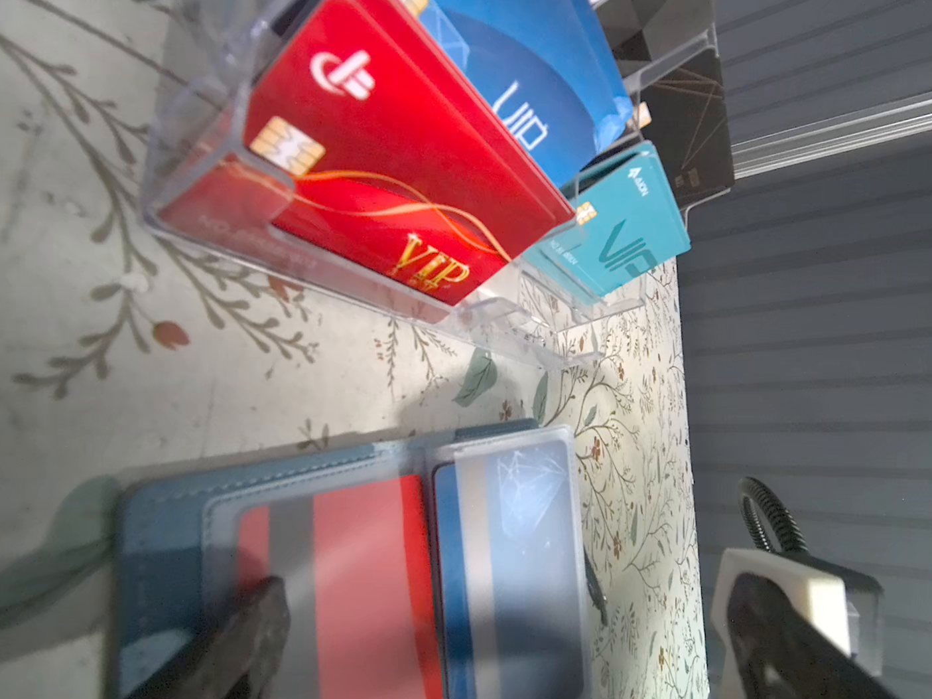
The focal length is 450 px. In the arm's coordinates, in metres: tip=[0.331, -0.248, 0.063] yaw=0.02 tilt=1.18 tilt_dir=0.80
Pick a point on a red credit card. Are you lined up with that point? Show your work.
Red credit card: pixel (363, 568)
Going straight down, the gripper lands at: (353, 579)
Error right in the picture ≈ 0.003 m
Error up in the picture ≈ 0.002 m
Picture right, in the arm's axes = (cos(yaw), sin(yaw)) = (cos(0.02), sin(0.02)) = (1.000, 0.020)
Picture up, in the arm's axes = (-sin(yaw), cos(yaw)) = (-0.020, 1.000)
Move = error right × picture right + error up × picture up = 0.003 × (1.000, 0.020) + 0.002 × (-0.020, 1.000) = (0.003, 0.002) m
New position = tip + move = (0.331, -0.248) + (0.003, 0.002) = (0.334, -0.246) m
Length of the move = √(0.003² + 0.002²) = 0.004 m
Lined up (within 0.02 m)? 0.004 < 0.02, so yes
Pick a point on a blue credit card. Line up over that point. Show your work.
Blue credit card: pixel (515, 553)
Going straight down, the gripper lands at: (353, 579)
Error right in the picture ≈ 0.052 m
Error up in the picture ≈ 0.000 m
Picture right, in the arm's axes = (cos(yaw), sin(yaw)) = (cos(0.02), sin(0.02)) = (1.000, 0.020)
Picture up, in the arm's axes = (-sin(yaw), cos(yaw)) = (-0.020, 1.000)
Move = error right × picture right + error up × picture up = 0.052 × (1.000, 0.020) + 0.000 × (-0.020, 1.000) = (0.052, 0.001) m
New position = tip + move = (0.331, -0.248) + (0.052, 0.001) = (0.383, -0.247) m
Length of the move = √(0.052² + 0.001²) = 0.052 m
Lined up to begin with (within 0.02 m)? 0.052 ≥ 0.02, so no
